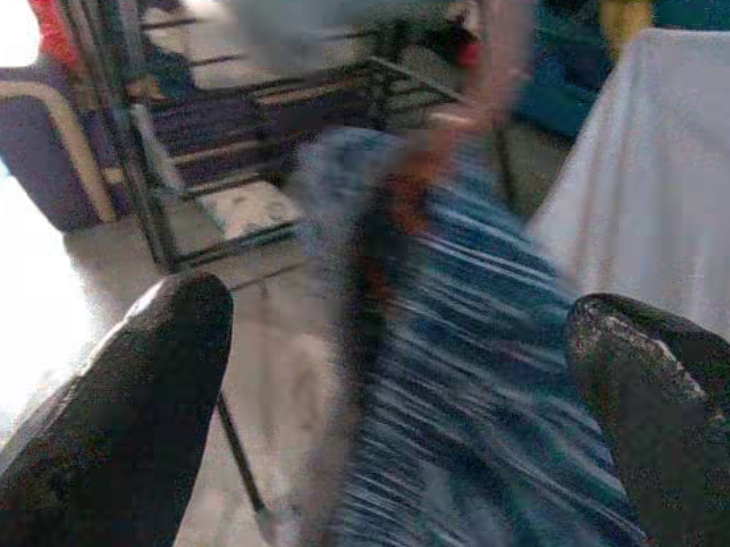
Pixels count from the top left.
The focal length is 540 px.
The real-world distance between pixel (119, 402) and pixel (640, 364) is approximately 0.07 metres.
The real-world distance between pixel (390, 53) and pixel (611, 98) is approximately 0.61 metres.
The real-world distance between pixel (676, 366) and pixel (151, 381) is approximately 0.07 metres.
